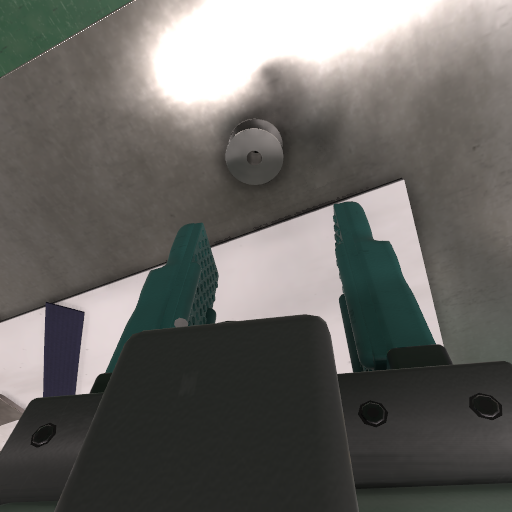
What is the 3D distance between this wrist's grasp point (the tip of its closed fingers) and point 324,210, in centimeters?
5.9

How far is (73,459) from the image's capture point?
0.067 meters

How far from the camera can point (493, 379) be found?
6.5 cm

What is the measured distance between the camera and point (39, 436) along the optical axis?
7.2cm

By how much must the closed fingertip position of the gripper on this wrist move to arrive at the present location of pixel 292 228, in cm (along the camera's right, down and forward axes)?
(1.4, -0.9, 5.5)

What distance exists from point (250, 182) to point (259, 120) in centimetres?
3.0

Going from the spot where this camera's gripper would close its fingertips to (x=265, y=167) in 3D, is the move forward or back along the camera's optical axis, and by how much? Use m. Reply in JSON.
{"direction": "forward", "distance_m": 0.022}

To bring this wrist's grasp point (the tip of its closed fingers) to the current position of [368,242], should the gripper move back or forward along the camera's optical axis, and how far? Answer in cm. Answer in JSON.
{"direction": "back", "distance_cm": 3.8}

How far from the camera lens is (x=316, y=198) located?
8.12 inches

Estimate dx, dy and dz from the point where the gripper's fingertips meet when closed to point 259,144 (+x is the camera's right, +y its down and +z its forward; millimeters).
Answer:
(-5, -45, 16)

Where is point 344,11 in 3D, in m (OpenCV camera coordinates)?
(0.036, -0.100, 0.157)

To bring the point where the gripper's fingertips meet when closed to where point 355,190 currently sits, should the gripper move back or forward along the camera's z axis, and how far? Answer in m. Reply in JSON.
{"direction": "forward", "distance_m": 0.045}

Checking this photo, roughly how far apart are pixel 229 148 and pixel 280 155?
0.078ft

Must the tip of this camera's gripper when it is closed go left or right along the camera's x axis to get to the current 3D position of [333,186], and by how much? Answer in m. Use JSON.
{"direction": "right", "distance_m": 0.034}

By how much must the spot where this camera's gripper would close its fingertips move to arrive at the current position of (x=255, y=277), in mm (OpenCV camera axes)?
(-7, 19, 76)

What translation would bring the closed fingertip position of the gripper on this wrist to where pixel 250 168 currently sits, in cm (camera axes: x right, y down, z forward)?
(-0.9, -3.6, 2.3)

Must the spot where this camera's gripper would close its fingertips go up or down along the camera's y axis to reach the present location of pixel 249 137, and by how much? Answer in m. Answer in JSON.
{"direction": "up", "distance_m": 0.048}

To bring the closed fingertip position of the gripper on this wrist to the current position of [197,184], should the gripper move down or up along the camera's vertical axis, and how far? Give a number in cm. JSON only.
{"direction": "up", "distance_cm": 3.2}

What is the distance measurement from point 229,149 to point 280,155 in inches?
0.93

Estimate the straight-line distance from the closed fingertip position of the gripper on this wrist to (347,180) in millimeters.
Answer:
67
